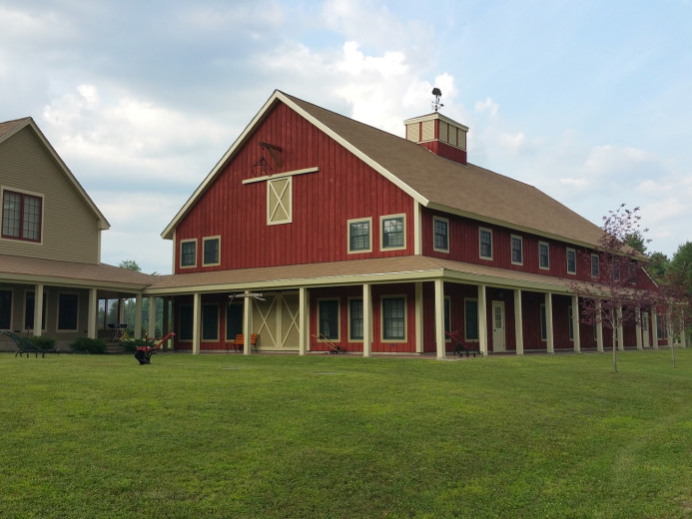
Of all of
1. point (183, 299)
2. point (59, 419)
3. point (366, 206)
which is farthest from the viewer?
point (183, 299)

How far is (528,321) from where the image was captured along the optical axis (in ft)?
104

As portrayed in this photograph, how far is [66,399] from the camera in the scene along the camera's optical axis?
11.6 meters

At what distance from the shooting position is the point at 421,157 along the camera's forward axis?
3293 cm

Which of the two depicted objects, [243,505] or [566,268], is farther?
[566,268]

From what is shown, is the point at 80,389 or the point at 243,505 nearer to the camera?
the point at 243,505

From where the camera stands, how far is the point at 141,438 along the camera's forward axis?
31.2ft

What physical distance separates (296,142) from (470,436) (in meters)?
20.5

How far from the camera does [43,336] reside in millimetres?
26084

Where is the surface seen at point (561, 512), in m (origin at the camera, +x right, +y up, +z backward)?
(2.55, -2.99, -8.32)

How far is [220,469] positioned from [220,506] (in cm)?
98

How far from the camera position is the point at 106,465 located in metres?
8.44

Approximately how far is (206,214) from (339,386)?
1997 cm

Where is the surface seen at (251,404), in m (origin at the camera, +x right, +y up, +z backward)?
(-1.61, -2.47, -11.90)

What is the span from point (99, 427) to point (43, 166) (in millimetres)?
23326

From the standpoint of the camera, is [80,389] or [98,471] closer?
[98,471]

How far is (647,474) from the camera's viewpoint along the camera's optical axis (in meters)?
9.78

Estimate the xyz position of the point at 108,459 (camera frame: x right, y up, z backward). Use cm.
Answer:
(-293, -247, -861)

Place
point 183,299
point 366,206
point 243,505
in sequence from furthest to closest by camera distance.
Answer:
point 183,299
point 366,206
point 243,505

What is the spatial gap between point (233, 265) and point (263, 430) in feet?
70.0

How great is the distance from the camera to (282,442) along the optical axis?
9.71 meters

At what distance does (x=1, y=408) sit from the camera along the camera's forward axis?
35.3 feet

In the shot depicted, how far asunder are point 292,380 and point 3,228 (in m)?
18.7
